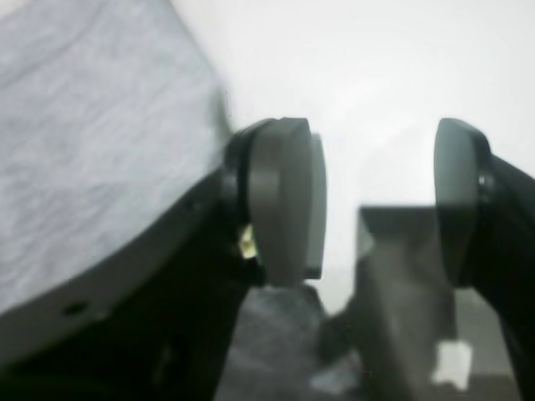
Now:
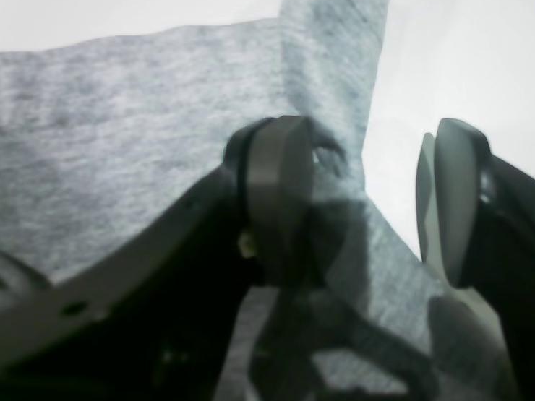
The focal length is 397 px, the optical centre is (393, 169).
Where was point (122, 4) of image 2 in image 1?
out of view
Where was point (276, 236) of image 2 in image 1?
on the gripper
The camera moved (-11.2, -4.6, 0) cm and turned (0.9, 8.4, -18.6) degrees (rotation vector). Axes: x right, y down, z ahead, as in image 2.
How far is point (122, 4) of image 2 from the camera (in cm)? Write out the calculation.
Same point in image 1: out of view, so can't triangulate
Estimated depth ≈ 12.6 cm
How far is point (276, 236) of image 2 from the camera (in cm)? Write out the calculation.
Same point in image 1: it moves with the camera, so can't triangulate
Estimated depth ≈ 8.2 cm
